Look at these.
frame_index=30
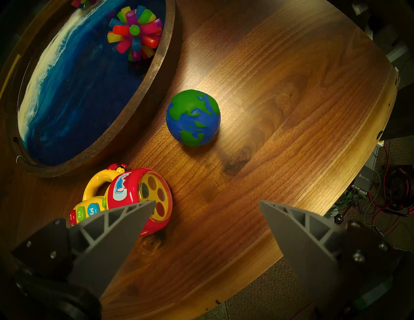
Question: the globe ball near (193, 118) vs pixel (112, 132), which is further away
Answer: Pixel (112, 132).

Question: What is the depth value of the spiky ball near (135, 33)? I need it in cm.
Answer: 16.4 centimetres.

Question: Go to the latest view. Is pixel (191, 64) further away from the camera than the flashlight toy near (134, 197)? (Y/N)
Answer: Y.

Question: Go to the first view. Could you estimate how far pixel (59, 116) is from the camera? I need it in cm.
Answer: 22.7 centimetres.

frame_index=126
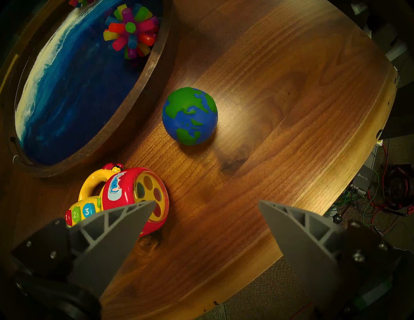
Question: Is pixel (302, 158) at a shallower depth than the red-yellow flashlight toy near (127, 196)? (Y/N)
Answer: N.

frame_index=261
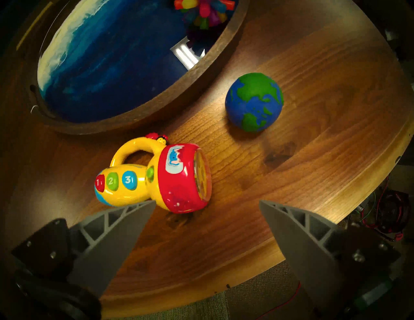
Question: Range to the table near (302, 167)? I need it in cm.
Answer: 20.8 centimetres.

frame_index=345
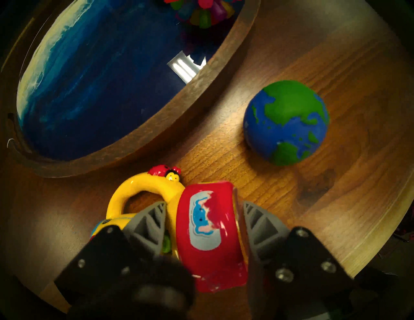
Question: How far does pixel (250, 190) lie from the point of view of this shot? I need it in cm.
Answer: 15.6 centimetres.

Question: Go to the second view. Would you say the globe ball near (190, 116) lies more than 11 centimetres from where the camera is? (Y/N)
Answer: Y.

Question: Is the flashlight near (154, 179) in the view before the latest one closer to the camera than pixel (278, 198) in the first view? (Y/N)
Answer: Y.

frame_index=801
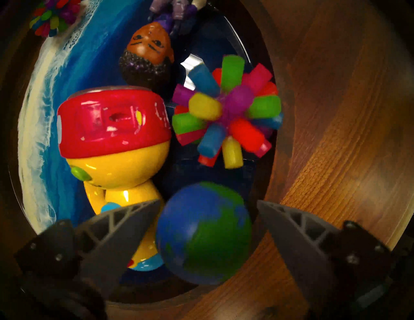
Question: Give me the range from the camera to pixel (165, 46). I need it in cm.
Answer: 10.3 centimetres.

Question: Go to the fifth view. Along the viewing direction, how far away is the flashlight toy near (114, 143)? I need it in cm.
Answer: 7.8 centimetres.

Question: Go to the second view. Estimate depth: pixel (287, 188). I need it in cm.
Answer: 20.3 centimetres.

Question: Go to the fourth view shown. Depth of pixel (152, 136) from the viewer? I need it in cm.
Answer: 12.0 centimetres.

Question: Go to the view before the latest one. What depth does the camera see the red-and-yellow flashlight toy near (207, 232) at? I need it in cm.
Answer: 9.3 centimetres.

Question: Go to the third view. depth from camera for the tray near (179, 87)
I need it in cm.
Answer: 17.0 centimetres.

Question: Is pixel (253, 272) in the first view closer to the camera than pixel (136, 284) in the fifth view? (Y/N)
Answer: N.

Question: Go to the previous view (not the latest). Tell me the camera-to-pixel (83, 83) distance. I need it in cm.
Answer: 16.1 centimetres.

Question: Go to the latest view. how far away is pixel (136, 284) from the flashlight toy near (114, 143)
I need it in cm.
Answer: 20.0 centimetres.

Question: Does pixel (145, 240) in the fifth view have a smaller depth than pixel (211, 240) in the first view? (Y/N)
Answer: Y.

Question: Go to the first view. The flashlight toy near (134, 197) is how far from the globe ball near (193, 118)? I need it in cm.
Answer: 9.6 centimetres.

